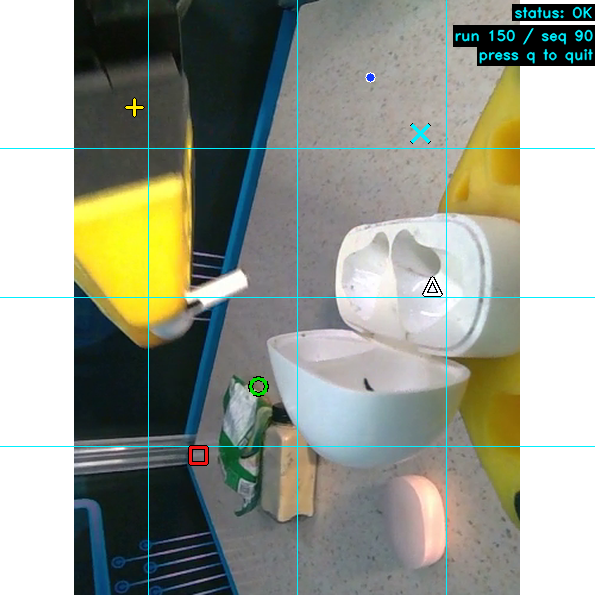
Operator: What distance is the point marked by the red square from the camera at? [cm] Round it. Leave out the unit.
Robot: 75
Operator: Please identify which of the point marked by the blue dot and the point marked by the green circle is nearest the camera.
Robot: point marked by the blue dot
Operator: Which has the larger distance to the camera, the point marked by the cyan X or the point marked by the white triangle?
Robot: point marked by the cyan X
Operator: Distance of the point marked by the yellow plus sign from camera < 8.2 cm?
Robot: nope
